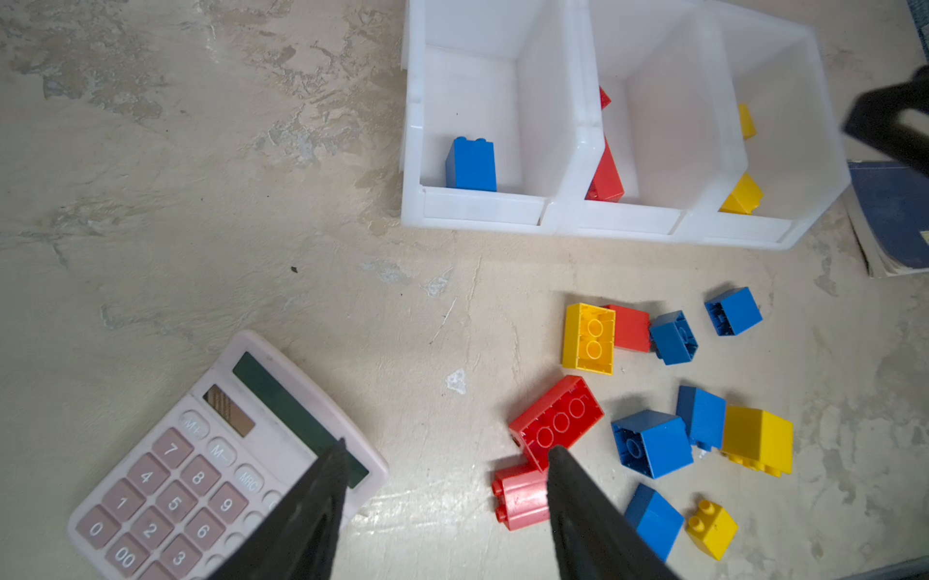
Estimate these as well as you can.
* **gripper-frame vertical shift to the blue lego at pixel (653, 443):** 121 mm down.
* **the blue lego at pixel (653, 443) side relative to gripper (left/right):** Right.
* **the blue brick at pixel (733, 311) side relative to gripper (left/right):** Right.
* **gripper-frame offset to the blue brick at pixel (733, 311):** 265 mm to the right, 69 mm down, 189 mm forward.
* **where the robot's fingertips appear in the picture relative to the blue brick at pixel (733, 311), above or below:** Below.
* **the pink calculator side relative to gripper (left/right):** Left.
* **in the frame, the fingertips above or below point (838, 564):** Above.
